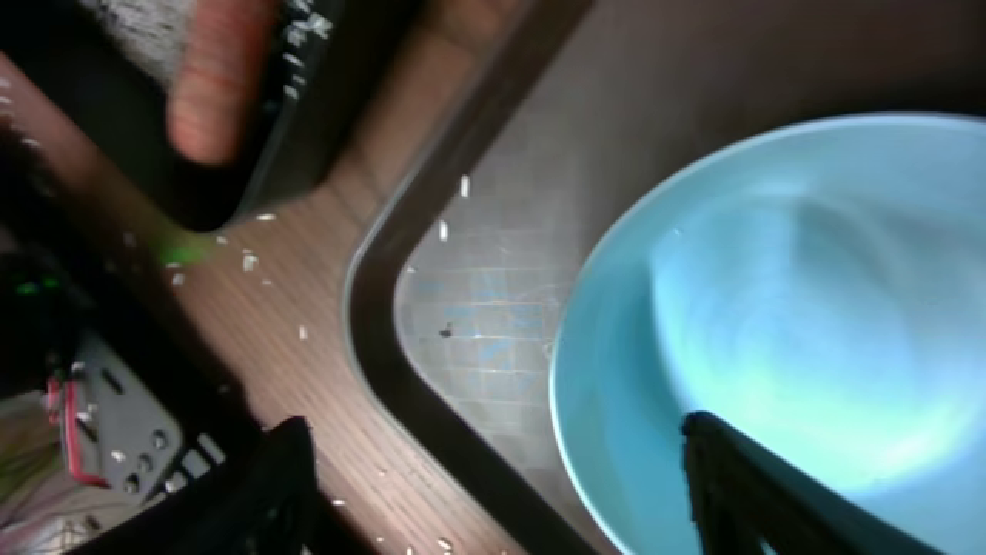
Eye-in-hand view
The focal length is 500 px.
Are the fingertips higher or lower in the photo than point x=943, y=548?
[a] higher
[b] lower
a
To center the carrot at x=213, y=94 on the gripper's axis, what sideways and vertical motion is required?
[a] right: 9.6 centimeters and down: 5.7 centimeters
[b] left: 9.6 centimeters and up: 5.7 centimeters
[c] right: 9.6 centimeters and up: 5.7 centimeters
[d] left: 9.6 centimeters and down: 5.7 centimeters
b
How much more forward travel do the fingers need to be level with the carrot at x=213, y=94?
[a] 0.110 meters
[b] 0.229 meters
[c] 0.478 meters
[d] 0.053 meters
a
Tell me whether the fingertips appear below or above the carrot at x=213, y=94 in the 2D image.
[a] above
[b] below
b
